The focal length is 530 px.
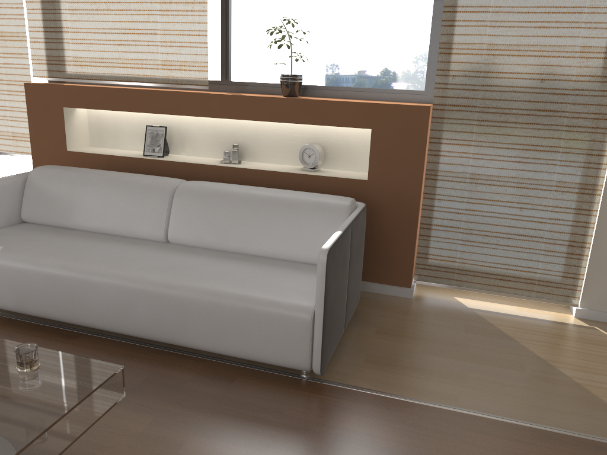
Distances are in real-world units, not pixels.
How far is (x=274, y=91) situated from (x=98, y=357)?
2051 millimetres

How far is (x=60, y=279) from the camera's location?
2633 mm

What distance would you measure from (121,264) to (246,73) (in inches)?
66.9

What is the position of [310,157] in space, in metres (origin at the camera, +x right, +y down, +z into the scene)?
(0.04, -0.46, 3.47)

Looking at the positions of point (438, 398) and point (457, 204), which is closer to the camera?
point (438, 398)

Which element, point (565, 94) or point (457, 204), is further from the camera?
point (457, 204)

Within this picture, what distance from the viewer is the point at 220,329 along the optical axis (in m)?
2.42

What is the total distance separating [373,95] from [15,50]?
8.70 feet

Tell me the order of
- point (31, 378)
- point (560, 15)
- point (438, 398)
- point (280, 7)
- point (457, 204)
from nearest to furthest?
point (31, 378) < point (438, 398) < point (560, 15) < point (457, 204) < point (280, 7)

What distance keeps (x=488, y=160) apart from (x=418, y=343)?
1.16 meters

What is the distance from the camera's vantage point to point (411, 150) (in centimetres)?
314

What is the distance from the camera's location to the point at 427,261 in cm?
337

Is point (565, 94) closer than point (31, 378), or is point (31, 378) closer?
point (31, 378)

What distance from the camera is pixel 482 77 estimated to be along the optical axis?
9.82ft

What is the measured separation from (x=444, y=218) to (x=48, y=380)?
7.71 ft

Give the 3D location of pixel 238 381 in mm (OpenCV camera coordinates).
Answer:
(-295, 699, 2390)

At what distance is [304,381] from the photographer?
7.90ft

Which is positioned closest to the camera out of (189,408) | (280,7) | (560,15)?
(189,408)

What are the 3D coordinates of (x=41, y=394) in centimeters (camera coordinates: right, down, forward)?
(-87, 55, 175)

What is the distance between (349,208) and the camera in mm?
2809

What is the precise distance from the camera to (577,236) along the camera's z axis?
10.0 feet

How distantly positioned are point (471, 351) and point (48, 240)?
241 cm

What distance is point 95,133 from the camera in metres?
4.06
